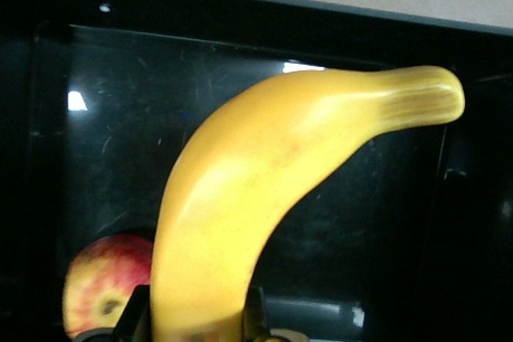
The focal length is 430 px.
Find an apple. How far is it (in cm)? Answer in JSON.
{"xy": [102, 283], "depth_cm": 25.5}
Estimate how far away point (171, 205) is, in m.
0.13
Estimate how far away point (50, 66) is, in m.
0.30
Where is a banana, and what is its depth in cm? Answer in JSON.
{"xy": [255, 180], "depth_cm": 12.3}
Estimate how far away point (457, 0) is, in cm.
31.0
